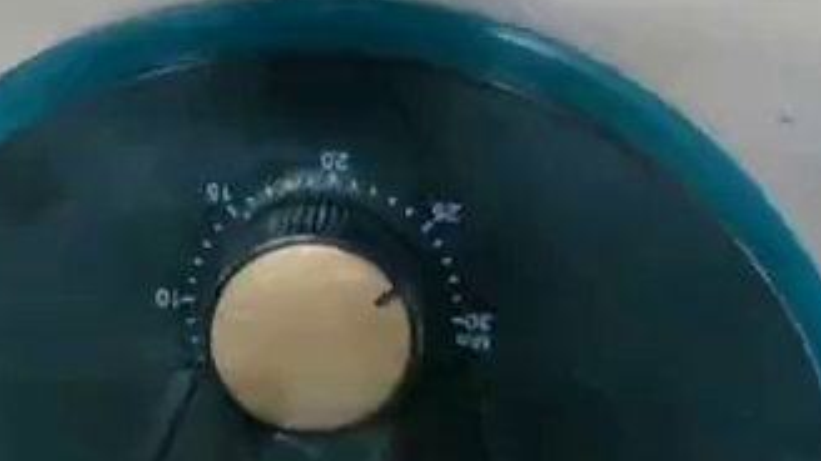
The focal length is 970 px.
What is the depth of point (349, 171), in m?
0.161
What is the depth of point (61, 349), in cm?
16.9
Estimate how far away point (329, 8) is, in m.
0.159
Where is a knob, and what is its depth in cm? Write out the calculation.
Pixel: (314, 339)
Endpoints: (312, 204), (312, 432)
Size in pixels = 432 − 204 = 228 px
True size ≈ 3.5 cm
Depth = focal length × true size ÷ size in pixels = 970 × 3.5 ÷ 228 = 14.9 cm
